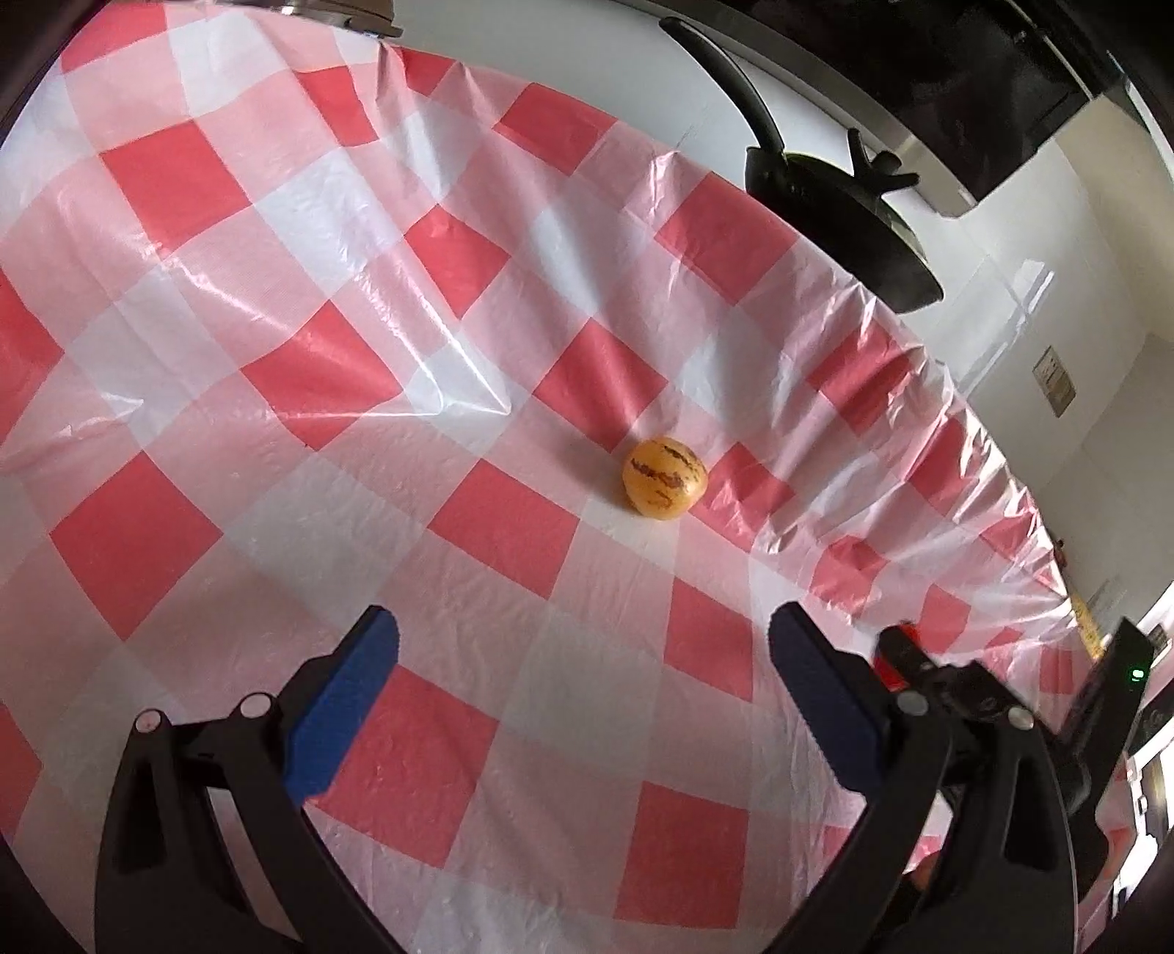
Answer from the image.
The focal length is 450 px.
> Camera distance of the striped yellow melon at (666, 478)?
~23cm
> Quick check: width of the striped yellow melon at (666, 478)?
~4cm
